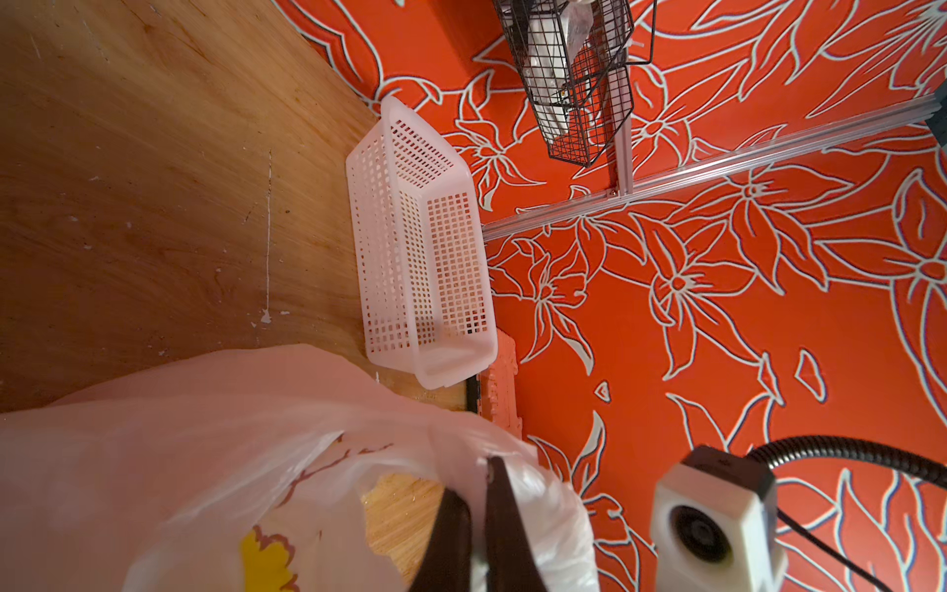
From where the picture was taken, the white basket is about 59.2 centimetres away.
The longest measurement of the white basket is around 34.9 centimetres.
